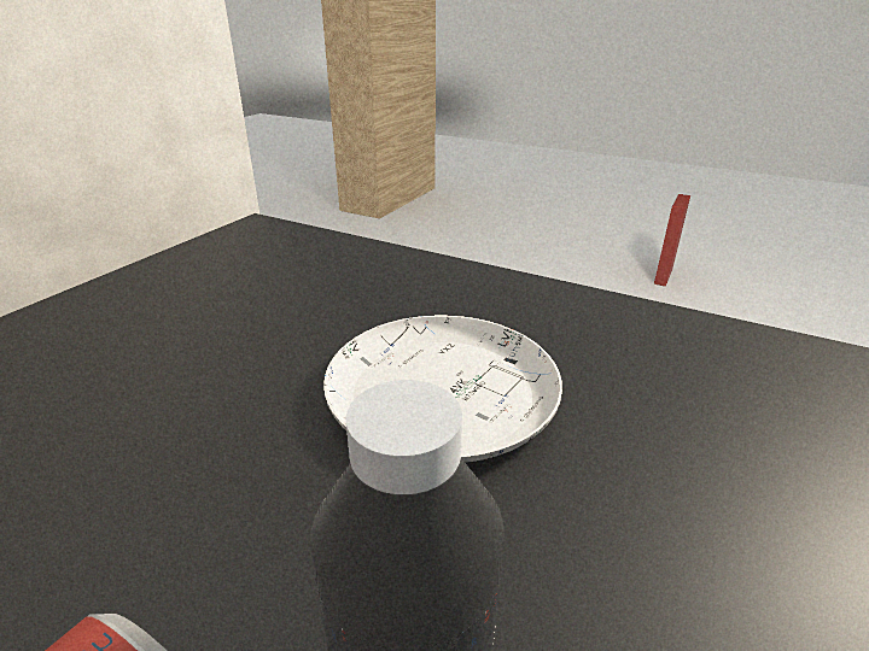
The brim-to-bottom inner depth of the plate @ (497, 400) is 1.4 cm.
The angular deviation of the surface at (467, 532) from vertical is 29 degrees.
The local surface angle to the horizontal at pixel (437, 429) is 0 degrees.
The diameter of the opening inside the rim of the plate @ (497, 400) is 15.4 cm.
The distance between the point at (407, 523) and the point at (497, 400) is 23.3 cm.
